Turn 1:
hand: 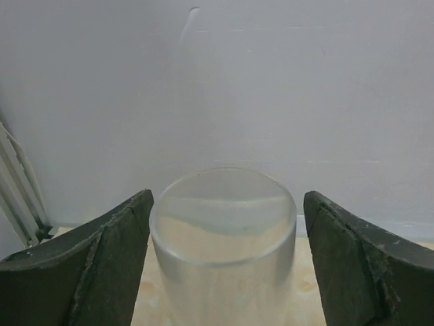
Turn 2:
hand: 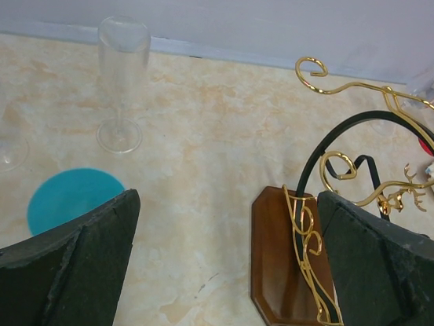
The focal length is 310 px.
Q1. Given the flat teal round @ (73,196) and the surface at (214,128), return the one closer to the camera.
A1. The flat teal round @ (73,196).

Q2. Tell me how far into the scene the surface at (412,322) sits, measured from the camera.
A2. Approx. 7.2 centimeters.

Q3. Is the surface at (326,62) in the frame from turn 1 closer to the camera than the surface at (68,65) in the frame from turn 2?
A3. Yes.

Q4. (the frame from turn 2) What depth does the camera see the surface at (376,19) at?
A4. Approx. 62.9 centimeters.

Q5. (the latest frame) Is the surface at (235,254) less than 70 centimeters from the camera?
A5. Yes.

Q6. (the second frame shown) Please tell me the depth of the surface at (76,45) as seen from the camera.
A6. Approx. 55.1 centimeters.

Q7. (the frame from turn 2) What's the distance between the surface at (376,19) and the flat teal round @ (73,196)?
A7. Approx. 66.9 centimeters.

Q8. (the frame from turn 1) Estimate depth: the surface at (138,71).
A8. Approx. 32.5 centimeters.

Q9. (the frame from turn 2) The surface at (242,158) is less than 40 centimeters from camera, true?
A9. No.

